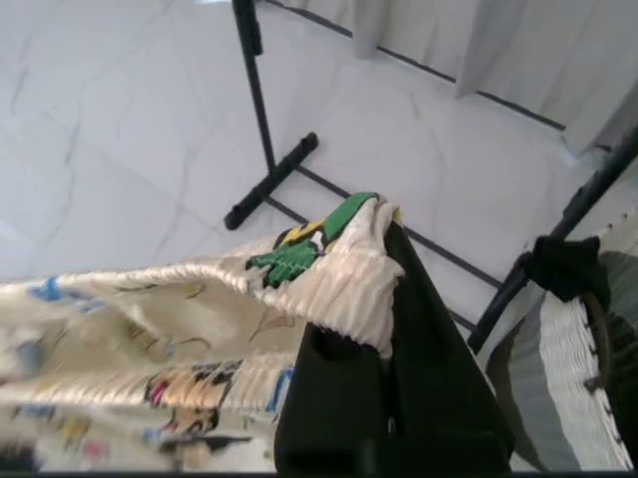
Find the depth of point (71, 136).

approx. 56.2 in

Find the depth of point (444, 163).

approx. 52.1 in

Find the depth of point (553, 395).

approx. 26.3 in

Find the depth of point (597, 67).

approx. 46.8 in

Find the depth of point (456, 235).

approx. 47.2 in

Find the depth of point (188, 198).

approx. 50.8 in

